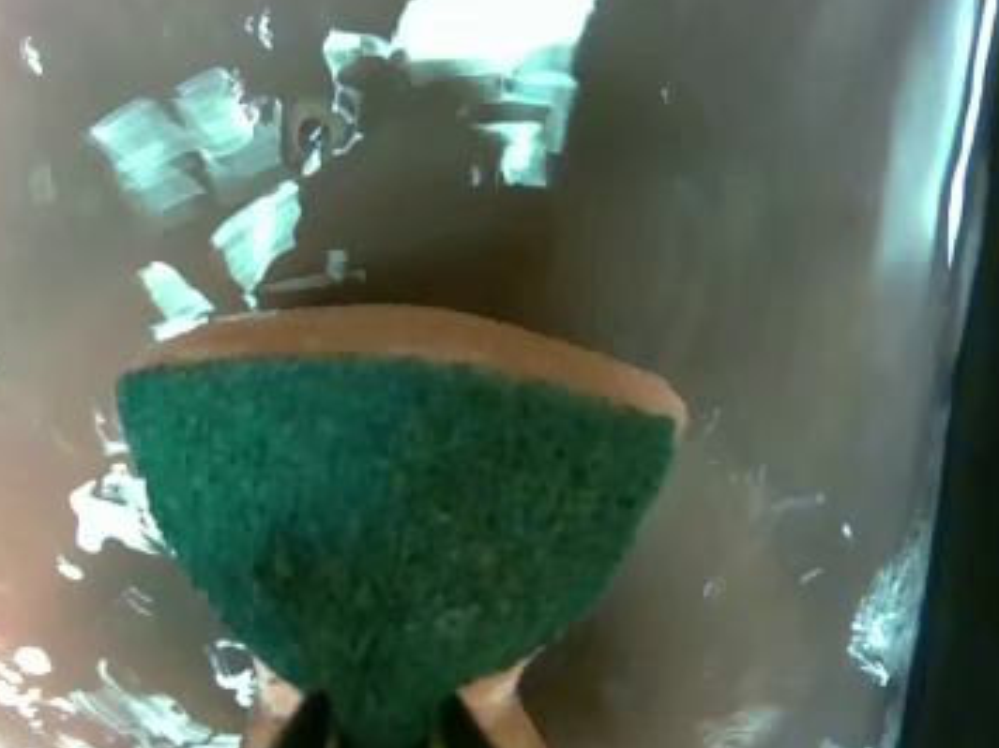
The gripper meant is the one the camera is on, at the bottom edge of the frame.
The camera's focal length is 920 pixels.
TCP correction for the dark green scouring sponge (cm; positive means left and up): [-0.2, +3.4]
